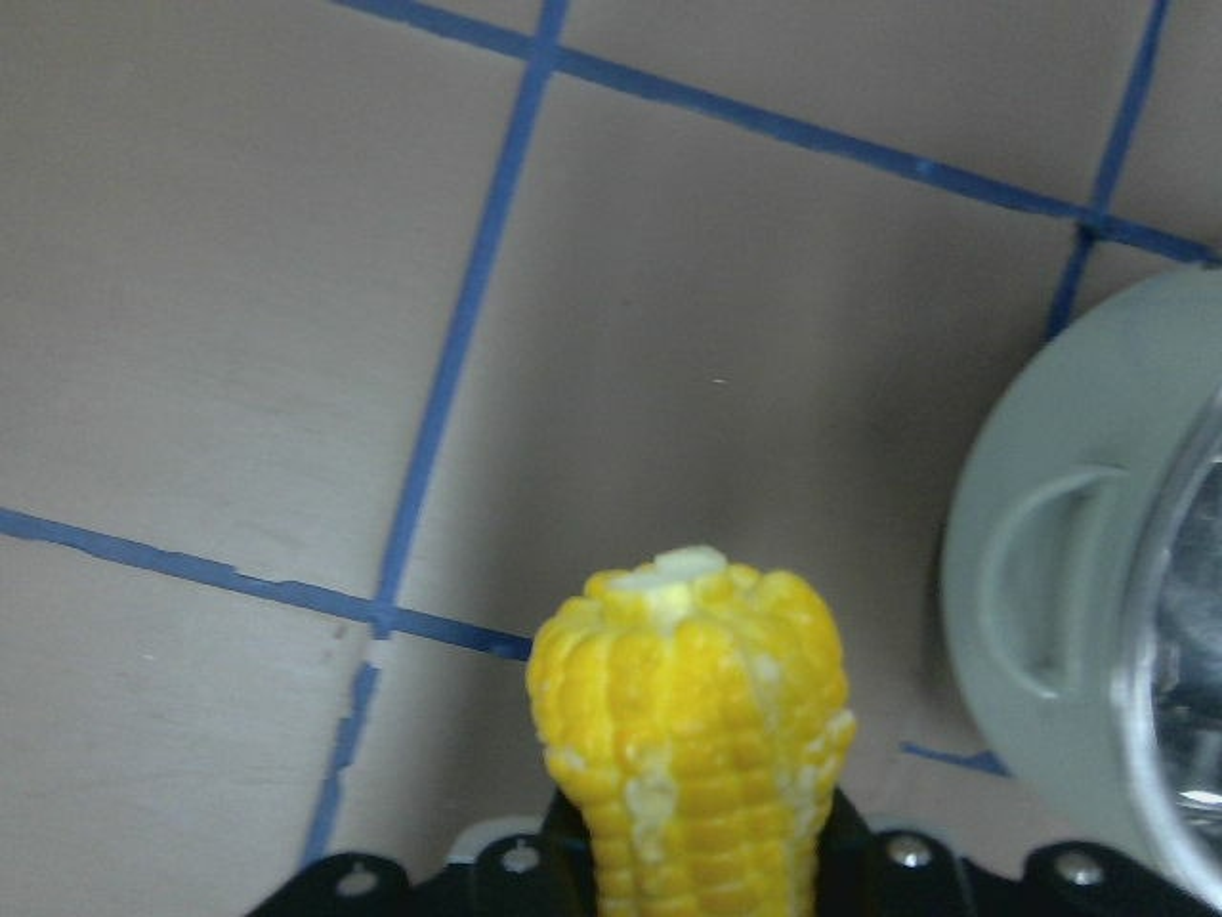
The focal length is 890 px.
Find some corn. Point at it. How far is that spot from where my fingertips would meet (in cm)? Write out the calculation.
Where the fingertips would meet: pixel (684, 779), depth ≈ 16.0 cm
Corn: pixel (690, 688), depth ≈ 11.3 cm
Ahead = object depth - fingertip depth = 11.3 - 16.0 = -4.7 cm
Right of the fingertips ≈ -0.3 cm
Down from the fingertips ≈ -2.8 cm
Total distance = √(ahead² + right² + down²) = √((-4.7)² + (-0.3)² + (-2.8)²) = 5.5 cm
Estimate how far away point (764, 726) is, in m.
0.113
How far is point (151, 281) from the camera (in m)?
0.354
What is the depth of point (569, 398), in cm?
37.0
